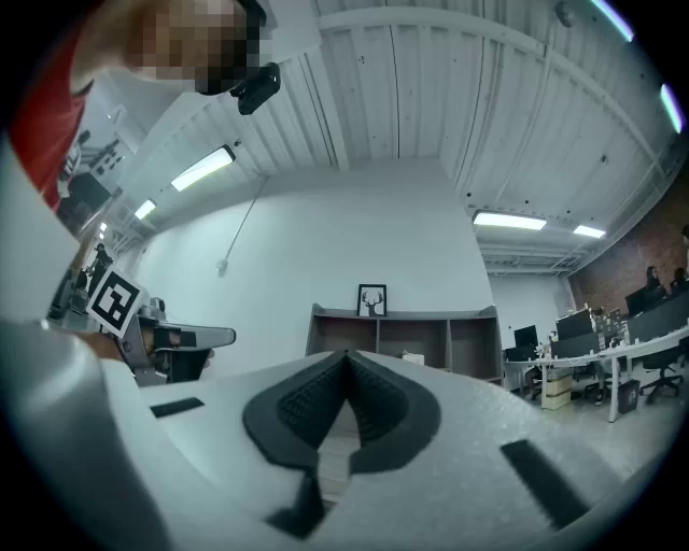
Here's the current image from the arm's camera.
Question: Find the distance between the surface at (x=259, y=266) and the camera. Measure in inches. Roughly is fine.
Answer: 45 in

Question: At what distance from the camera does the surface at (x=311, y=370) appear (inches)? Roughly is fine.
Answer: 3 in

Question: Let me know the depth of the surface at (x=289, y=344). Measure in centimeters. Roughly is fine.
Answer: 84 cm

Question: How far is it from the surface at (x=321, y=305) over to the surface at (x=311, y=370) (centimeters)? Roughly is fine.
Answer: 85 cm

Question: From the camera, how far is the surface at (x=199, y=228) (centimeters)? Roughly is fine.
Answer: 167 cm

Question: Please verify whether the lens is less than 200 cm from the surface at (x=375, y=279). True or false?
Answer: true

